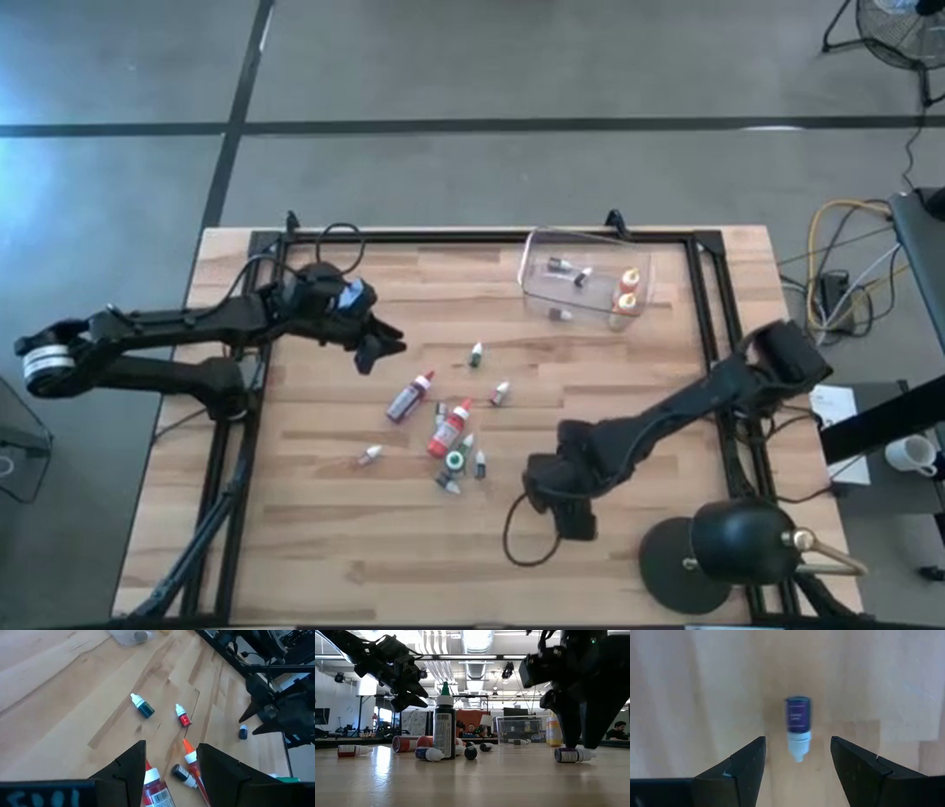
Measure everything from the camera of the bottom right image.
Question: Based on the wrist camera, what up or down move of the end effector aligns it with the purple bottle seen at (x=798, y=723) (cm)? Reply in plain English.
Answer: For the arm to point straight at the purple bottle seen at (x=798, y=723), its up/down shift in the gripper's own frame is 1.4 centimetres up.

